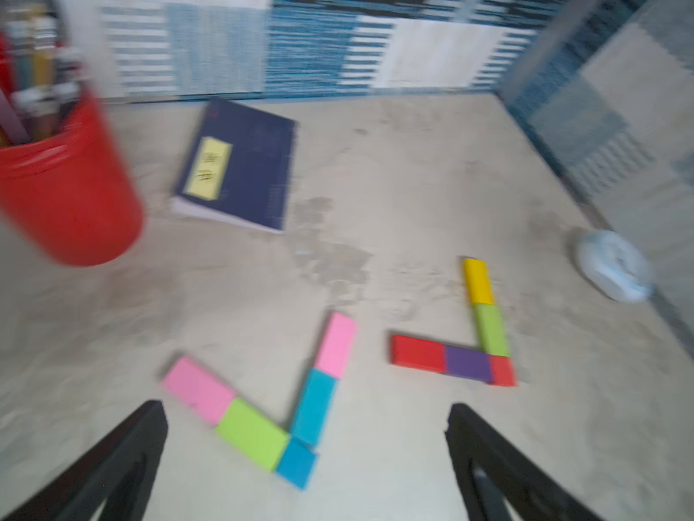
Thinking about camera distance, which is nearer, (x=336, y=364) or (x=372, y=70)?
(x=336, y=364)

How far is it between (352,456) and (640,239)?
2.041 ft

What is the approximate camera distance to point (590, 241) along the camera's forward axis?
50.9 cm

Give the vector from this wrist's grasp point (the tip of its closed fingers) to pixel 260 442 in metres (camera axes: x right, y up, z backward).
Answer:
(-0.064, -0.099, -0.152)

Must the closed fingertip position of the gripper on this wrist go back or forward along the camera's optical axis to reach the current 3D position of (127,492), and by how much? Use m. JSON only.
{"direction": "back", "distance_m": 0.021}

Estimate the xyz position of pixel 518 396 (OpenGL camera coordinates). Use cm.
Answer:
(20.3, -15.2, -38.4)

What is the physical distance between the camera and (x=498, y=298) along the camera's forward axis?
0.435 metres

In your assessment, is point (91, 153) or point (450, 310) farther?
point (450, 310)

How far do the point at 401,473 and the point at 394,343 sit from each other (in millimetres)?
114

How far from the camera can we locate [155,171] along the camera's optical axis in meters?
0.330

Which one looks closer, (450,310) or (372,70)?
(450,310)

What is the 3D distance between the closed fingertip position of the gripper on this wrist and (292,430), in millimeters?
199

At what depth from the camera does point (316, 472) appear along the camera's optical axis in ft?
0.881

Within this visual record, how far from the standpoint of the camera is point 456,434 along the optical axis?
0.320 ft

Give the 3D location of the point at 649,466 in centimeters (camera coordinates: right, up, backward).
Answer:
(36.0, -23.2, -41.0)

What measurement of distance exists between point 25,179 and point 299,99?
0.395 metres

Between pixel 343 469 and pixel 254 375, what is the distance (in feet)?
0.382

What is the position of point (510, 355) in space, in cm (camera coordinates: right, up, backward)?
(20.4, -11.3, -40.4)

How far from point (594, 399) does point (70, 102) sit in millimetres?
625

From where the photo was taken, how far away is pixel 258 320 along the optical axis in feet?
0.989

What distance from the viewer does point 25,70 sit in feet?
0.514

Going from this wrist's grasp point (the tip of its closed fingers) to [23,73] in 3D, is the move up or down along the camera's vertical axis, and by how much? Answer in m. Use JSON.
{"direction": "up", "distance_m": 0.160}

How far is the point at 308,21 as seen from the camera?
1.303ft

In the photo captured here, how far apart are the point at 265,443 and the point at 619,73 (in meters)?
0.749

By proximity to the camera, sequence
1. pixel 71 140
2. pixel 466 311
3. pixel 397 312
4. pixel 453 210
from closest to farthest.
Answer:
pixel 71 140 → pixel 397 312 → pixel 466 311 → pixel 453 210

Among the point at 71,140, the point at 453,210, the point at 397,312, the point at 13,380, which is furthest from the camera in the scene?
the point at 453,210

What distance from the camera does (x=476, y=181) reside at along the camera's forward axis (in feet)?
1.734
